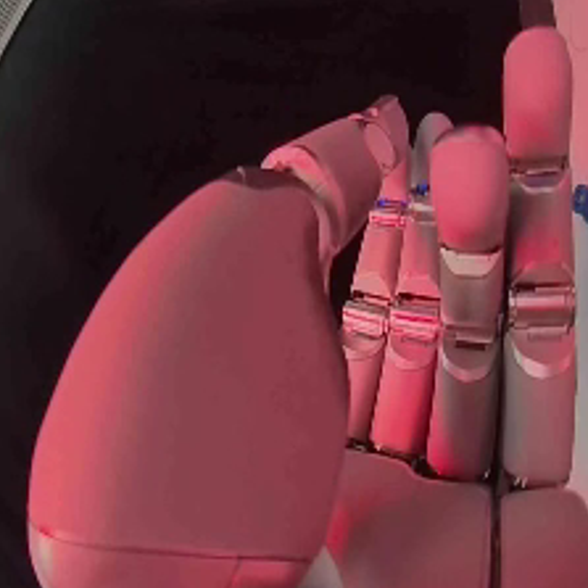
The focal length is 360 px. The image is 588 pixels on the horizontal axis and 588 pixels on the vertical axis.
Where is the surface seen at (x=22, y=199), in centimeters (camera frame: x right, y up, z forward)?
(-73.2, 18.3, 78.1)

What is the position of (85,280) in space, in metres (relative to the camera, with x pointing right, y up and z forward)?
(-0.450, 0.013, 0.697)

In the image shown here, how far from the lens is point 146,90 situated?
73.8cm

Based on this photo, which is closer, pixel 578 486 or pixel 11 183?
pixel 578 486

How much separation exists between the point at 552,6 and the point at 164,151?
2.284 ft

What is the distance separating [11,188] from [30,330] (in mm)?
357

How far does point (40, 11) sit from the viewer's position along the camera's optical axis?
95.0cm

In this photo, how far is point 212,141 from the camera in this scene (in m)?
0.673

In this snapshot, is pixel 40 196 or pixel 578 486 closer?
pixel 578 486

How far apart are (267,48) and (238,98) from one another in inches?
4.48

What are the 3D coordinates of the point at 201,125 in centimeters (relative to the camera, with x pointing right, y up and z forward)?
(-19.3, 27.6, 68.4)

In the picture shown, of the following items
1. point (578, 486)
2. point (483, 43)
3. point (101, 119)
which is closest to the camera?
point (578, 486)

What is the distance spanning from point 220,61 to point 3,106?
2.718ft

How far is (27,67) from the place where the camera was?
0.891m

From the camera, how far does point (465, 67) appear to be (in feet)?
1.903

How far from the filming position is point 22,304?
2.391 ft

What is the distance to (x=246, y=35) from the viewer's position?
700mm

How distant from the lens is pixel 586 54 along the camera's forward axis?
0.188 meters

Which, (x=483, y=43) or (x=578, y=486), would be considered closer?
(x=578, y=486)

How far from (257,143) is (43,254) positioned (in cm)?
56.4

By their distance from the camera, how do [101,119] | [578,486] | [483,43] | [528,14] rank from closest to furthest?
[578,486], [528,14], [483,43], [101,119]

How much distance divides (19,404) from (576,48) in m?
1.080

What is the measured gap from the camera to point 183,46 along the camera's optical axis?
0.737 m
